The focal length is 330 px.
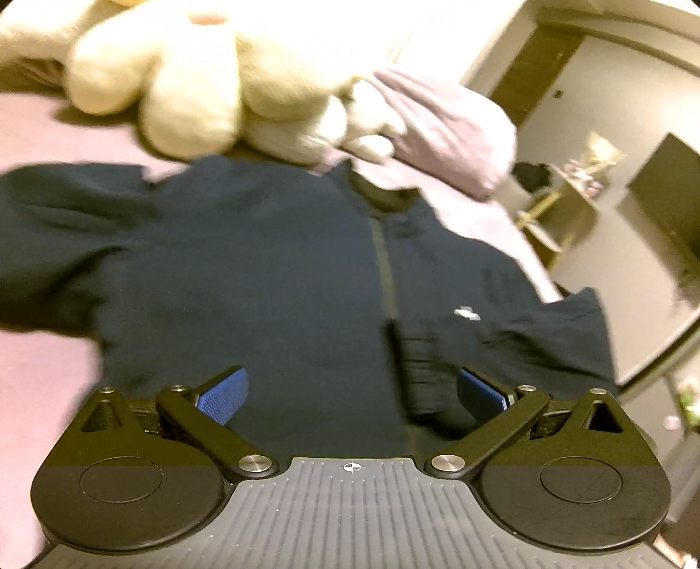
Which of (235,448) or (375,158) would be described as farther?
(375,158)

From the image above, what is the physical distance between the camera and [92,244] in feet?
0.607

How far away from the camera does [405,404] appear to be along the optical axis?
0.814ft

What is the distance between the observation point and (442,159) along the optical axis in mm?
702

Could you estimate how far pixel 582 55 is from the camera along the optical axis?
1.861 meters

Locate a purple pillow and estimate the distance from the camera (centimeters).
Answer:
(442, 127), 68.3 centimeters

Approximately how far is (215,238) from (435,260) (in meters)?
0.272

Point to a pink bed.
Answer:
(40,385)

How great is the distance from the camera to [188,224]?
25.5 centimetres

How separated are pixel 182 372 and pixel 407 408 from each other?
0.553ft

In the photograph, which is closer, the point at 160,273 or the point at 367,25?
the point at 160,273

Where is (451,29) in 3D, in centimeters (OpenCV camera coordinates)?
(60.3, -159.9, 144.6)

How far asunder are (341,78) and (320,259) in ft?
0.906

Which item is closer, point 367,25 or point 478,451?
point 478,451

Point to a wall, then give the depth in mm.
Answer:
(613, 272), 1554 mm

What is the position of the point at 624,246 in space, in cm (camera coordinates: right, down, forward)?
(169.0, -28.3, 149.8)

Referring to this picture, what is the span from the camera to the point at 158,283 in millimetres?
204

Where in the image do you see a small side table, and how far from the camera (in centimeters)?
(565,210), 195.1 centimeters

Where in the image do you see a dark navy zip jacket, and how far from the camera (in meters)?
(271, 280), 0.269 meters

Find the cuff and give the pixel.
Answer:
[416, 363]

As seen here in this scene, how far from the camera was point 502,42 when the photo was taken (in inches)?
101.53

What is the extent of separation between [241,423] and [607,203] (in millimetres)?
2410

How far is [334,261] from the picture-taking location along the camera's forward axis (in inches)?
12.73
